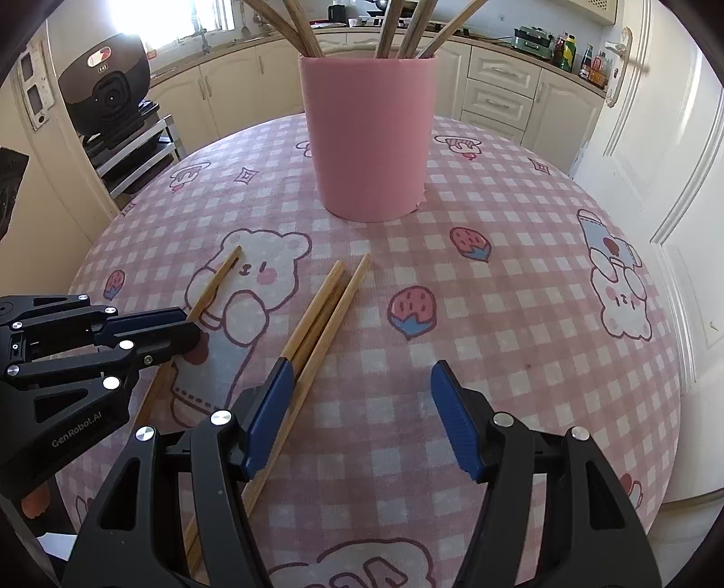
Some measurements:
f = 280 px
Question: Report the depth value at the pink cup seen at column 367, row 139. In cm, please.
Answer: 13.2 centimeters

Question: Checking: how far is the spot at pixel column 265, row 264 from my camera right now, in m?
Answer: 0.165 meters

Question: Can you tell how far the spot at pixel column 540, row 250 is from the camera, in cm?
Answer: 16.8 centimeters

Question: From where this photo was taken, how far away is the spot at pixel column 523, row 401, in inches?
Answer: 4.5 inches

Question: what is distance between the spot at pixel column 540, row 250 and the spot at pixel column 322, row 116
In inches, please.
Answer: 6.6 inches

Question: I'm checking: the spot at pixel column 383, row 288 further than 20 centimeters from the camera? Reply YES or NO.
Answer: NO

